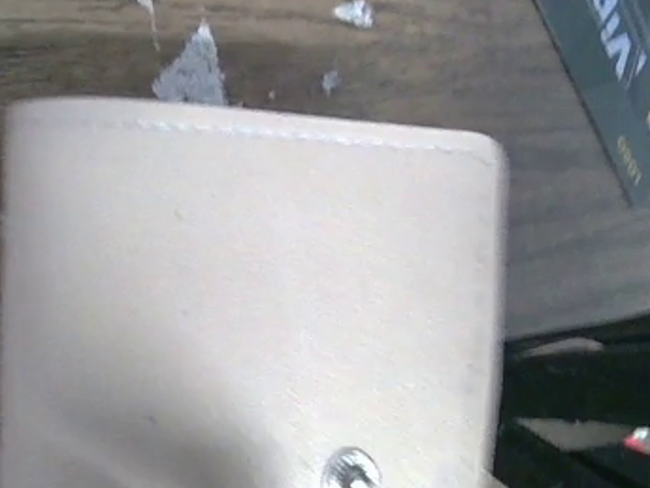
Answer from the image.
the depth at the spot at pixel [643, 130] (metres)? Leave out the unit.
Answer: 0.228
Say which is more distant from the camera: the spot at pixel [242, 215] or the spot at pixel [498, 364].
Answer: spot at pixel [498, 364]
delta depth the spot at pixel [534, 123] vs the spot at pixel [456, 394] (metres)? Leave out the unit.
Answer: 0.063
